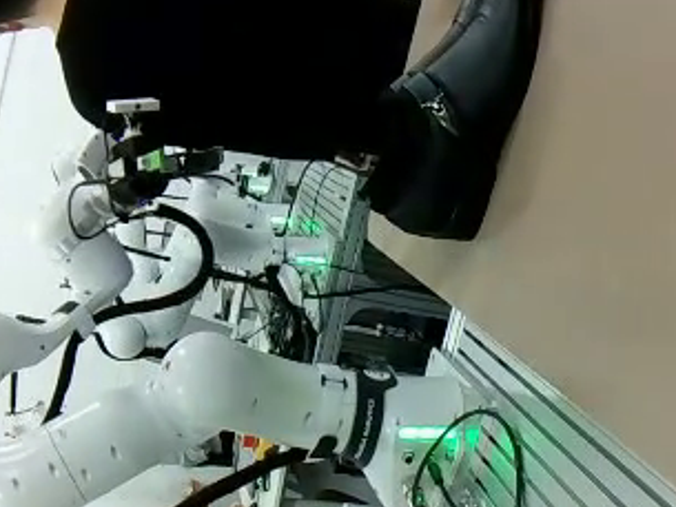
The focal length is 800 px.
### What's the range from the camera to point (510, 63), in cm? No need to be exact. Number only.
70

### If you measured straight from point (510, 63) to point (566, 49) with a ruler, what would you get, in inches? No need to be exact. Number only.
3

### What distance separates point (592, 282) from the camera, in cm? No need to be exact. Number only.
52

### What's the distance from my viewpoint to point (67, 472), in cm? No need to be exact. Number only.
90

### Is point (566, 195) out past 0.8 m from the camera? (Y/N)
N

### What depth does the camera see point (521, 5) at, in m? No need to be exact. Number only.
0.70

